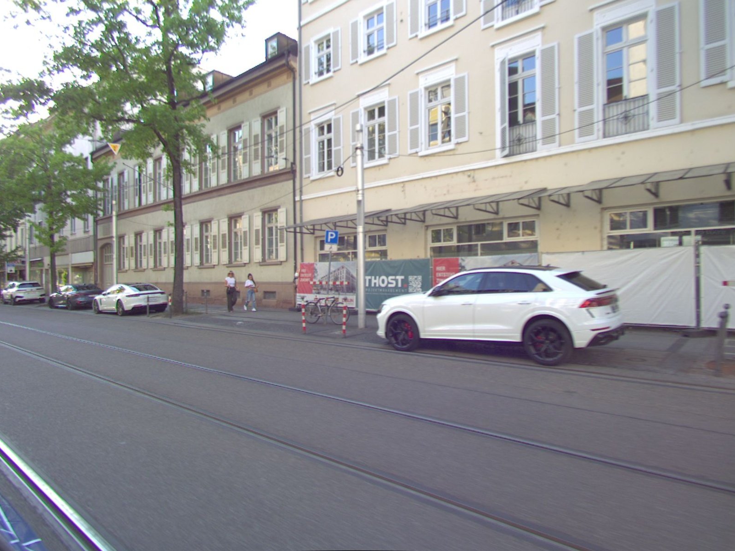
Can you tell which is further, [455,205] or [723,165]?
[455,205]

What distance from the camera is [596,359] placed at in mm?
7907

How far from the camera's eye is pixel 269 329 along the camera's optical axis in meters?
14.1

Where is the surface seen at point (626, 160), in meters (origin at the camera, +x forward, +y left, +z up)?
(11.97, -6.67, 2.88)

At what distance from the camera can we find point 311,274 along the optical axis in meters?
19.1

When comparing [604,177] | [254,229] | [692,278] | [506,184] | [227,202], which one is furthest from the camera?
[227,202]

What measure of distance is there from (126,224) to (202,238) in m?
10.1

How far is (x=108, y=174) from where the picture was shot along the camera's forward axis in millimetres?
30666

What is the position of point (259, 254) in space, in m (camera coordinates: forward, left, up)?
(22.01, 5.23, 0.98)

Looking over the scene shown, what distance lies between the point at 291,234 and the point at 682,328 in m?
14.8

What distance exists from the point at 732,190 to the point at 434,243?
314 inches

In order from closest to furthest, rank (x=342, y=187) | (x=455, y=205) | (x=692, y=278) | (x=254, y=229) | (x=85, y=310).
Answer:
(x=692, y=278)
(x=455, y=205)
(x=342, y=187)
(x=254, y=229)
(x=85, y=310)

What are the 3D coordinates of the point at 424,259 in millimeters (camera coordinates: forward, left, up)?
(15060, -1842, 499)

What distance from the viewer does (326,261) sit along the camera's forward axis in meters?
20.4

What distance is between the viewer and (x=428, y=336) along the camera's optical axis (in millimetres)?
9383

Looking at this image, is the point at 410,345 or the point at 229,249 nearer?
the point at 410,345

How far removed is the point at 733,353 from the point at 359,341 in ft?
24.4

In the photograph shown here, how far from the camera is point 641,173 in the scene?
1169 centimetres

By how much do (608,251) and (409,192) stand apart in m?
6.97

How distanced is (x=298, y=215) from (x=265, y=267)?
3.29 metres

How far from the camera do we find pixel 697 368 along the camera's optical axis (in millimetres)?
7194

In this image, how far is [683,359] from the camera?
8017 mm

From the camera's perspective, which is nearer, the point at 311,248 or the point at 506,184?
the point at 506,184
